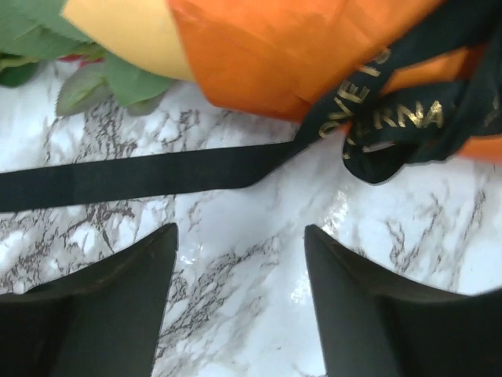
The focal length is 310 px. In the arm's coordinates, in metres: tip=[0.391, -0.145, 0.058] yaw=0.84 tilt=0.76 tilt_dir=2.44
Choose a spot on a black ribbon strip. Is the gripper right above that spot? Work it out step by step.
Black ribbon strip: at (460, 23)
Where the gripper would land: (244, 215)
Gap right in the image: about 0.085 m
Gap up in the image: about 0.085 m
Image right, in the arm's axes = (cos(yaw), sin(yaw)) = (cos(0.84), sin(0.84)) = (0.667, 0.745)
Image up, in the arm's axes = (-sin(yaw), cos(yaw)) = (-0.745, 0.667)
Move = gap right * image right + gap up * image up = 0.085 * (0.667, 0.745) + 0.085 * (-0.745, 0.667) = (-0.007, 0.120) m
Goal = tip + move = (0.391, -0.145) + (-0.007, 0.120) = (0.384, -0.025) m
Length of the move = sqrt((-0.007)^2 + 0.120^2) = 0.120 m
Lined up (within 0.02 m)? 0.120 >= 0.02, so no
